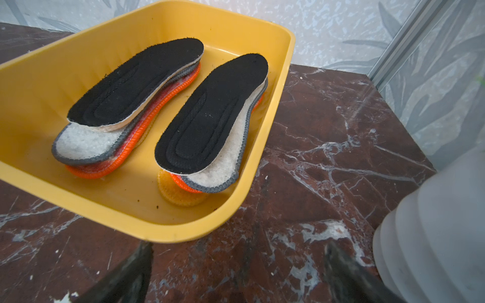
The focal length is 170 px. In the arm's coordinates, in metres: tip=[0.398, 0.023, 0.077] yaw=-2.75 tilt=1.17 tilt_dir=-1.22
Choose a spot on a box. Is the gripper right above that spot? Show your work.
Box: pixel (170, 230)
Spot straight below the gripper: (229, 269)
Gap right in the picture ≈ -0.038 m
Gap up in the picture ≈ 0.006 m
Picture right, in the arm's axes = (cos(yaw), sin(yaw)) = (cos(-2.75), sin(-2.75)) = (-0.924, -0.382)
Picture up, in the arm's axes = (-sin(yaw), cos(yaw)) = (0.382, -0.924)
Move = gap right * picture right + gap up * picture up = -0.038 * (-0.924, -0.382) + 0.006 * (0.382, -0.924) = (0.037, 0.009) m
New position = tip + move = (0.398, 0.023) + (0.037, 0.009) = (0.435, 0.032) m
Length of the move = sqrt(0.037^2 + 0.009^2) = 0.038 m
Lined up (within 0.02 m)? 0.038 >= 0.02, so no
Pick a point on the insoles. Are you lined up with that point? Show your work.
Insoles: pixel (137, 81)
Spot straight below the gripper: (229, 269)
Gap right in the picture ≈ -0.127 m
Gap up in the picture ≈ 0.180 m
Picture right, in the arm's axes = (cos(yaw), sin(yaw)) = (cos(-2.75), sin(-2.75)) = (-0.924, -0.382)
Picture up, in the arm's axes = (-sin(yaw), cos(yaw)) = (0.382, -0.924)
Move = gap right * picture right + gap up * picture up = -0.127 * (-0.924, -0.382) + 0.180 * (0.382, -0.924) = (0.186, -0.118) m
New position = tip + move = (0.398, 0.023) + (0.186, -0.118) = (0.584, -0.095) m
Length of the move = sqrt(0.186^2 + (-0.118)^2) = 0.220 m
Lined up (within 0.02 m)? 0.220 >= 0.02, so no
